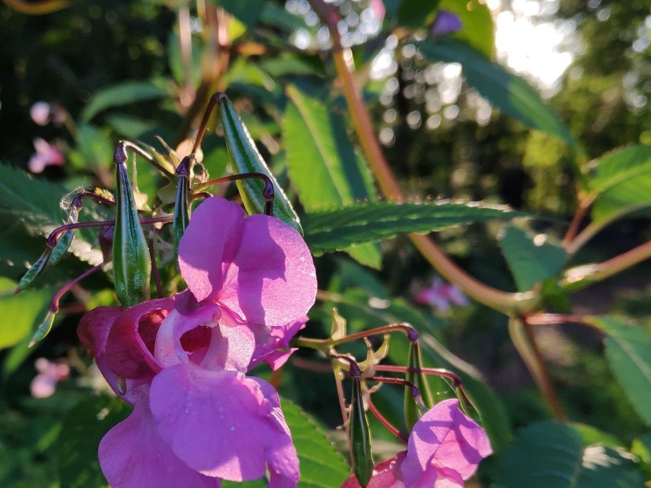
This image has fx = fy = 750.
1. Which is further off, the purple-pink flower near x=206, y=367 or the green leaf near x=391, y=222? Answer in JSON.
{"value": "green leaf"}
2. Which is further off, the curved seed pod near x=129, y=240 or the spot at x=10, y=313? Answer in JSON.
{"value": "spot at x=10, y=313"}
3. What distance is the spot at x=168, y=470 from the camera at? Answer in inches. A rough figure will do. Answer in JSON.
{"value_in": 4}
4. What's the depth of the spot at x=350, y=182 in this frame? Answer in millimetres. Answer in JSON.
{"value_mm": 200}
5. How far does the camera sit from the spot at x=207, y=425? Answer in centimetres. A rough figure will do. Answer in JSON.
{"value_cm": 9}
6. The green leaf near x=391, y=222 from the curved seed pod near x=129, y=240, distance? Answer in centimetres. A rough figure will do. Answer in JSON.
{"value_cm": 5}
